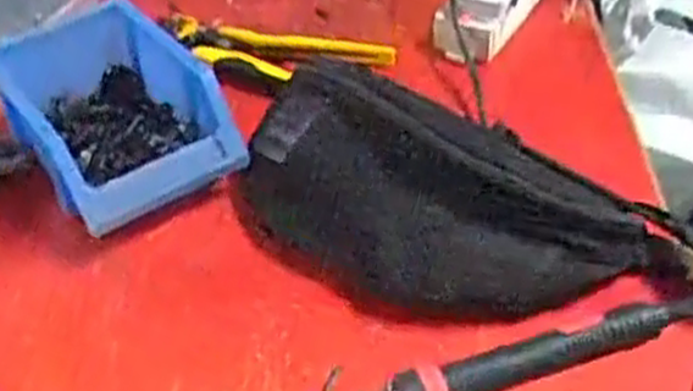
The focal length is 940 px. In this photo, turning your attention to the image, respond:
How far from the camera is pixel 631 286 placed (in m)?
0.57

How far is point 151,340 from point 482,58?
0.36 metres

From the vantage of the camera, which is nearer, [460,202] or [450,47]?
[460,202]

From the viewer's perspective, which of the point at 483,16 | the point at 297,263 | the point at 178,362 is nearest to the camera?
the point at 178,362

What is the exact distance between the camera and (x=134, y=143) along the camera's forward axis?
0.66 metres

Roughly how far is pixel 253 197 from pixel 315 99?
8.4 centimetres

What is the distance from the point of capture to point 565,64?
76.8 centimetres

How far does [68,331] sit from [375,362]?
18.3 centimetres

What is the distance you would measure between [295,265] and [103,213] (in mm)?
128

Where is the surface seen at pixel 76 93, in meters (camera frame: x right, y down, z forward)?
(-0.208, -0.078, 0.713)

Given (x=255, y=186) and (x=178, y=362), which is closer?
(x=178, y=362)

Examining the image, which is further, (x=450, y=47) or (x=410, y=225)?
(x=450, y=47)

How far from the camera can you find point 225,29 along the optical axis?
0.78 m

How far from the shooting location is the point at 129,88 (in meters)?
0.72

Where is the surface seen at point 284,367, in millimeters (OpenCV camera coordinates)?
(-36, 100, 547)

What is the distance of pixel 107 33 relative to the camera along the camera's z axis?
0.72 meters

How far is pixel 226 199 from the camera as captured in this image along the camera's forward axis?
0.62m

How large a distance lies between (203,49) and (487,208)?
11.95 inches

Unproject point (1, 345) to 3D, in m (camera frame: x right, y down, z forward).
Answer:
(-0.207, 0.090, 0.554)

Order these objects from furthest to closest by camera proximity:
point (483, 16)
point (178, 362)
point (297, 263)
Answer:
point (483, 16)
point (297, 263)
point (178, 362)

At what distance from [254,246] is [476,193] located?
0.15m

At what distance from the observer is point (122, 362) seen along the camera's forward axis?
21.26 inches

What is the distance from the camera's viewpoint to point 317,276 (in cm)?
60.2
